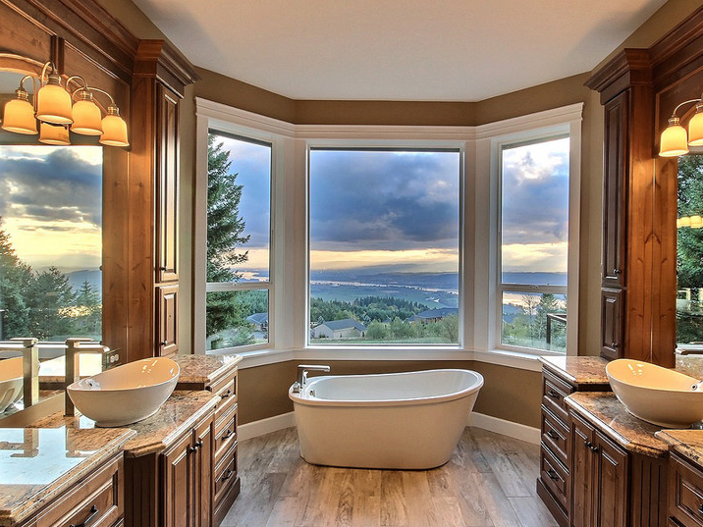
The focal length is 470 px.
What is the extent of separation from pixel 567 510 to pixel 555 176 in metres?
2.46

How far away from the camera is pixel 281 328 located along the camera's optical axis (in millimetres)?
4184

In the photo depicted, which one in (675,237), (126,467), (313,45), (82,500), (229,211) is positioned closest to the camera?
(82,500)

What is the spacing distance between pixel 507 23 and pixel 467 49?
40 centimetres

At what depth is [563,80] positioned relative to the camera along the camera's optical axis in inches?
138

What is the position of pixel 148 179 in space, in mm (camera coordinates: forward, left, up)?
(2706, 1118, 471)

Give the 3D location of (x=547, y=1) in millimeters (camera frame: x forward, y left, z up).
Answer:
(2431, -1053, 1405)

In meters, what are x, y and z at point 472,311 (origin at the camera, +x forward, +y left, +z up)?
(4.13, -1.09, -0.43)

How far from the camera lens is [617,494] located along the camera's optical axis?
71.4 inches

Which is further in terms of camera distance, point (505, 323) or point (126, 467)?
point (505, 323)

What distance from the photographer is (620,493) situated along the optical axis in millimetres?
1790

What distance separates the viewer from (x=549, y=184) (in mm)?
3723

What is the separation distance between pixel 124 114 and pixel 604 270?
2953mm

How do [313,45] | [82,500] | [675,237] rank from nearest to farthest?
[82,500] → [675,237] → [313,45]

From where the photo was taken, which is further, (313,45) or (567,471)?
(313,45)

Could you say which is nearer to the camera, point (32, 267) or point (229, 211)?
point (32, 267)

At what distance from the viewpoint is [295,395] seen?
331cm

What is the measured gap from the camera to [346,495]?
2966 mm

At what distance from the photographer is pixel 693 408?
1.69m

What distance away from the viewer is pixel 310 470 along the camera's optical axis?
10.9ft

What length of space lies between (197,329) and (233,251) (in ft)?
2.31

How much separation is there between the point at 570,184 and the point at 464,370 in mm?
1698

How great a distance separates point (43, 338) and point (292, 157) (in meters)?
2.59
